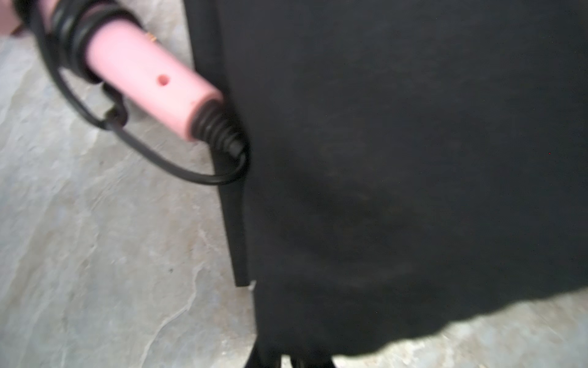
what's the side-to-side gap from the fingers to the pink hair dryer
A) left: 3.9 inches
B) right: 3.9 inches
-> A)
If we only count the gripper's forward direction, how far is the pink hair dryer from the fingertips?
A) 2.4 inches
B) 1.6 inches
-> A)
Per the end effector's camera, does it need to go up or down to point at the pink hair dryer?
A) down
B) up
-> B)
